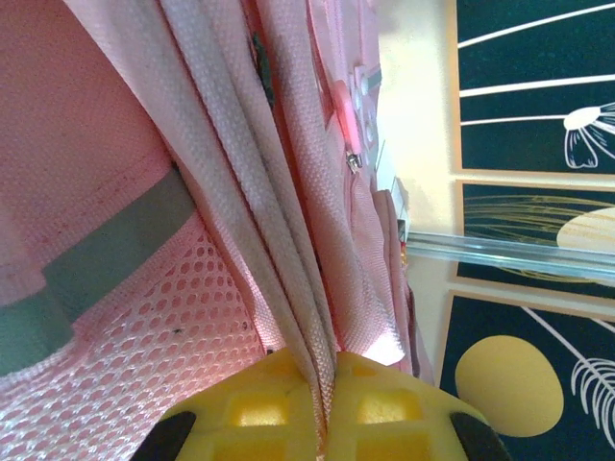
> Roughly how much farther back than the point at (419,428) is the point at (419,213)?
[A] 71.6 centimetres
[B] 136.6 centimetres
[A]
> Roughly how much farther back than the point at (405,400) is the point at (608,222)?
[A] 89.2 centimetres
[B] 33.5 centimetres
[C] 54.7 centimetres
[C]
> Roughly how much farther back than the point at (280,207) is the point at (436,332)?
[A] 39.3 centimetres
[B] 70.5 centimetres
[B]
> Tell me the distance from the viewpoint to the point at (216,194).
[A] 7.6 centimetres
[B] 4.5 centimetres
[A]
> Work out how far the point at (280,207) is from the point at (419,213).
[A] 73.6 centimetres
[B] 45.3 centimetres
[A]
